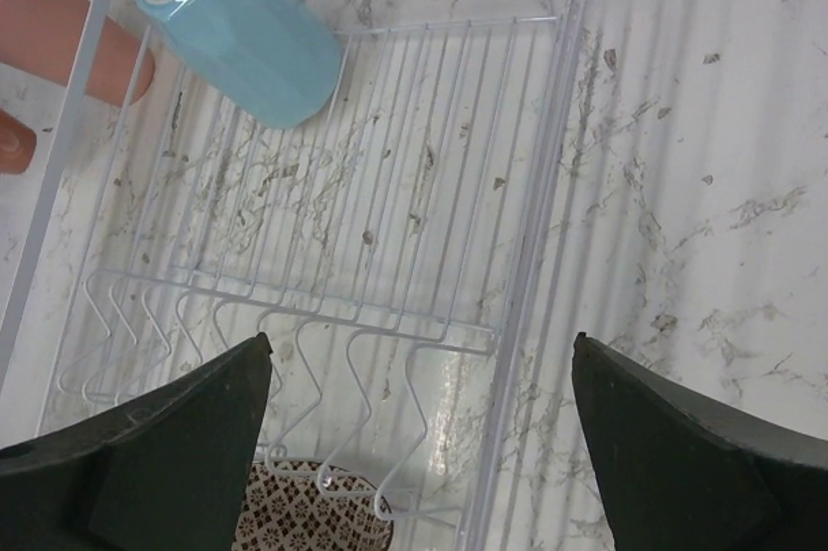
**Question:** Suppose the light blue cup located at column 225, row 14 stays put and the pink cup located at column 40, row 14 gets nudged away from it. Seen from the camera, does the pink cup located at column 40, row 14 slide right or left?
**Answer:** left

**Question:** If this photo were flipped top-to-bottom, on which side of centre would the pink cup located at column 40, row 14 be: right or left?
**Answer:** left

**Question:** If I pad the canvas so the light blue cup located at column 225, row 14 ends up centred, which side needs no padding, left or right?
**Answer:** right

